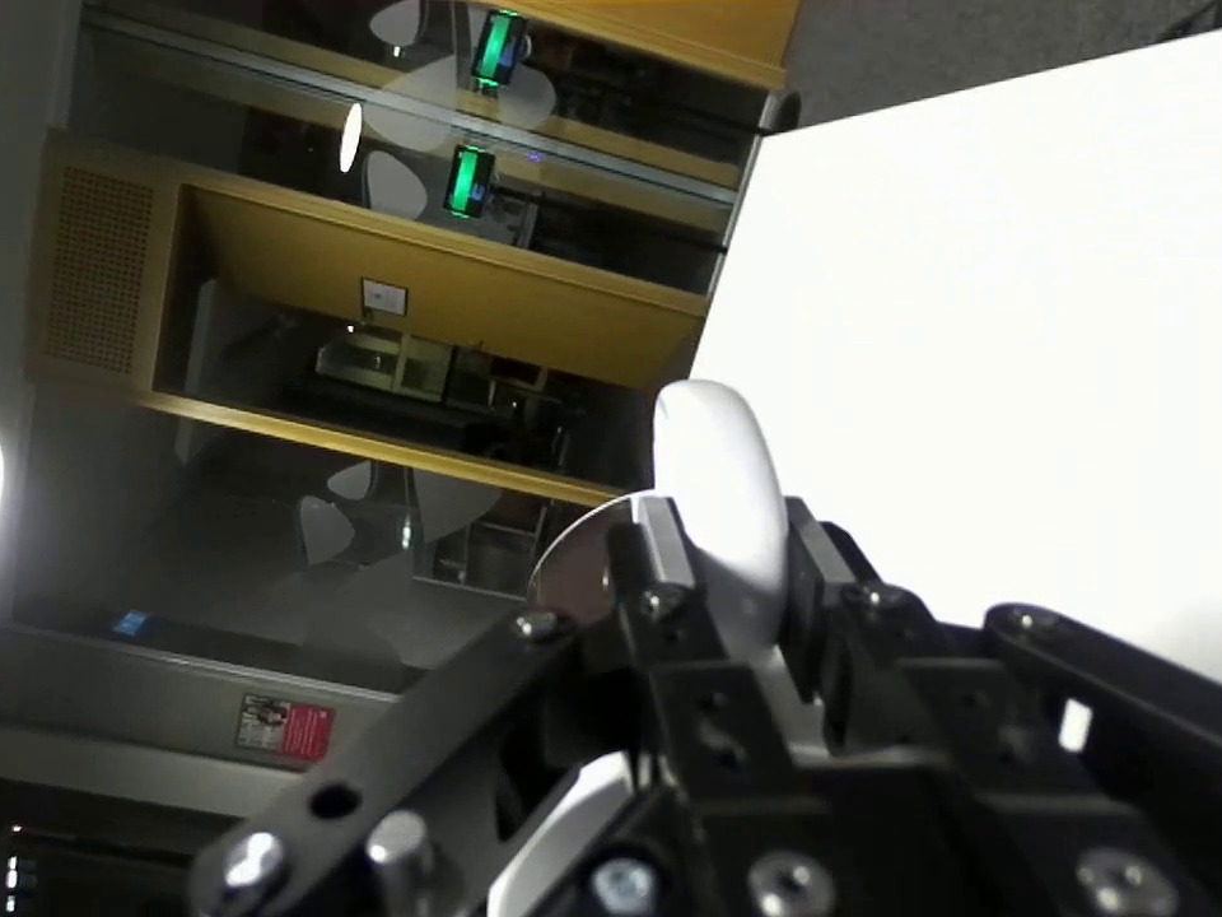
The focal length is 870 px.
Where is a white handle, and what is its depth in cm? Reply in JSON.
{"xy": [724, 502], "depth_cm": 15.5}
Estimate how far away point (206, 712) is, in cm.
425.9
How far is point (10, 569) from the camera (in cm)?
407.5
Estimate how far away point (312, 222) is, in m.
3.794
